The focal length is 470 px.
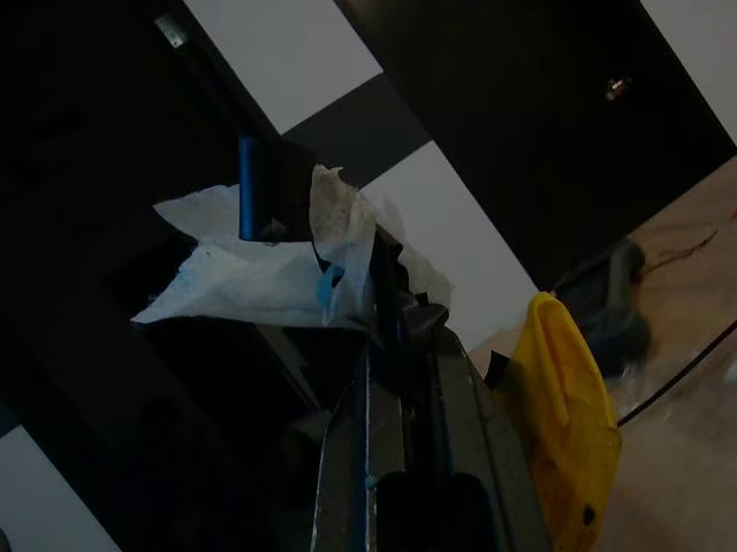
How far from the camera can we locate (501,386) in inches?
4.55

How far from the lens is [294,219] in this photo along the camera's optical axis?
3.88 inches

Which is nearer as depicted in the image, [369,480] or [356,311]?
[369,480]

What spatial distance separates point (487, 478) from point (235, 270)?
7.4 cm

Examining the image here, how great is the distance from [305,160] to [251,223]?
0.020m

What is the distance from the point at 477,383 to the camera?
0.275 feet

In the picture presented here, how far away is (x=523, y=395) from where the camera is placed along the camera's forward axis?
0.107 metres

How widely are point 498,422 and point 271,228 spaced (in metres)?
0.057

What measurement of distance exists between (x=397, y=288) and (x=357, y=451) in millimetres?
35

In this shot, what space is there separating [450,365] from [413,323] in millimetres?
10

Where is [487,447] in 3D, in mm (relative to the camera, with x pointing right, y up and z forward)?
(18, -27, 70)

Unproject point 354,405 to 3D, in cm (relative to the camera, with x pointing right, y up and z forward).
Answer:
(-0.2, -2.3, 7.9)

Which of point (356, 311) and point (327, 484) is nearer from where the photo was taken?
point (327, 484)

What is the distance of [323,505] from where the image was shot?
0.066 m

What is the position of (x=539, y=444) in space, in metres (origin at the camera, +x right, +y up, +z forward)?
(0.037, -0.037, 0.100)

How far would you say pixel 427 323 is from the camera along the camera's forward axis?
0.091 m

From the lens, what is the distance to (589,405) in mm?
95

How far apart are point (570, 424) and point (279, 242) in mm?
73

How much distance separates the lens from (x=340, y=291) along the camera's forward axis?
0.097 m

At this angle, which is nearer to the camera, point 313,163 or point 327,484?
point 327,484

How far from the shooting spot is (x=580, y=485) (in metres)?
0.092
